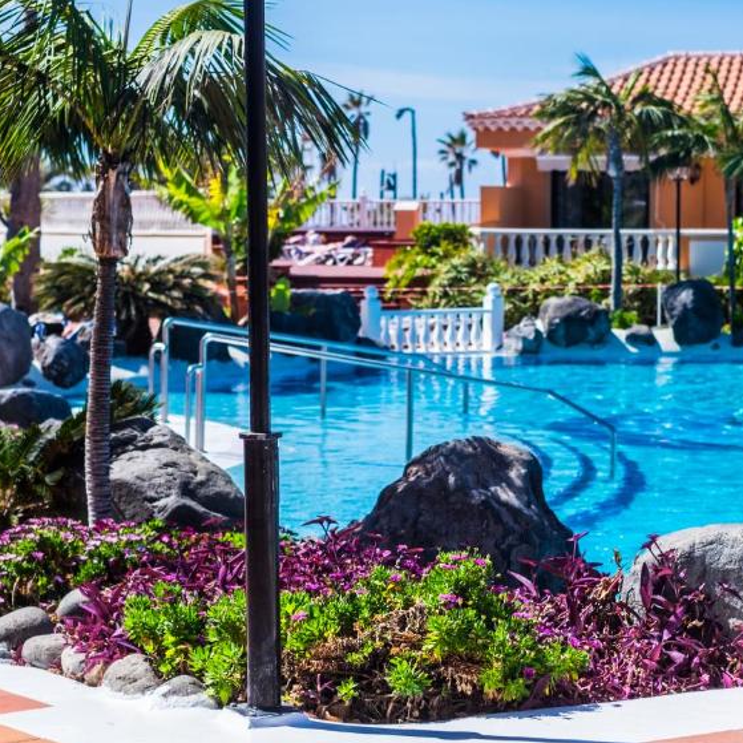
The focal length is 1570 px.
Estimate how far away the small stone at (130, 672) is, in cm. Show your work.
Edges: (101, 681), (161, 681)
Physical size ≈ 29.0 cm
Apparent size = 161 - 101 = 60 px
Depth = focal length · physical size / apparent size = 1570 · 29.0 / 60 = 758.8 cm
